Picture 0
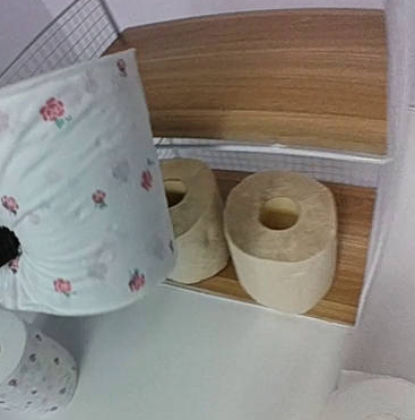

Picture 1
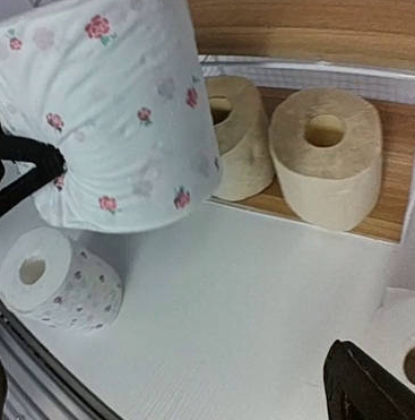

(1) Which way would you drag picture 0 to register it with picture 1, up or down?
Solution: up
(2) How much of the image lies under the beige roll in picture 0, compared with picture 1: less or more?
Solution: less
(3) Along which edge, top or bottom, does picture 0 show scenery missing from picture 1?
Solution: top
